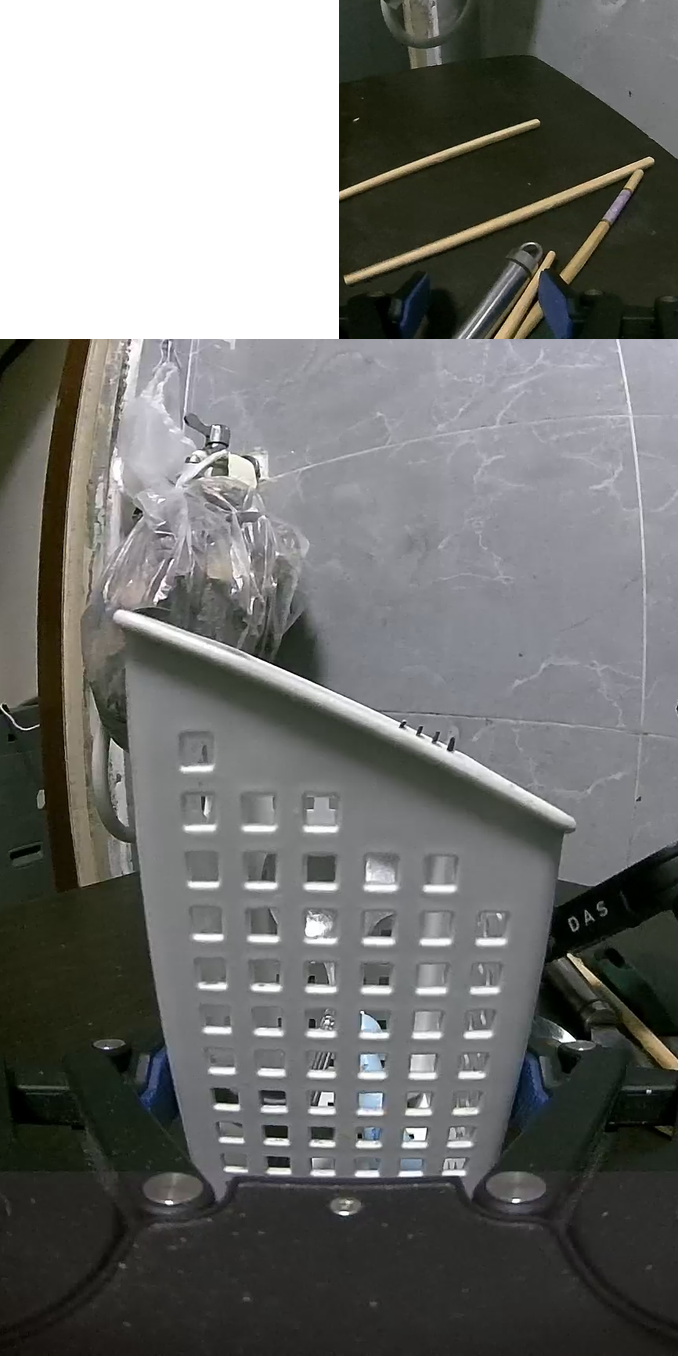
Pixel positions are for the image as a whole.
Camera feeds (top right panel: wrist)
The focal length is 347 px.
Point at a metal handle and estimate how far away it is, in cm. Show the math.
Location: (496, 307)
Edge pixels: (479, 303), (503, 320)
Size in the image = sqrt((503 - 479)**2 + (320 - 303)**2) = 29 px
True size ~ 1.4 cm
Depth = focal length * true size / size in the image = 347 * 1.4 / 29 = 16.8 cm
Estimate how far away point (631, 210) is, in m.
0.22
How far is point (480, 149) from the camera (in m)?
0.28
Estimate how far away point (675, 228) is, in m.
0.21
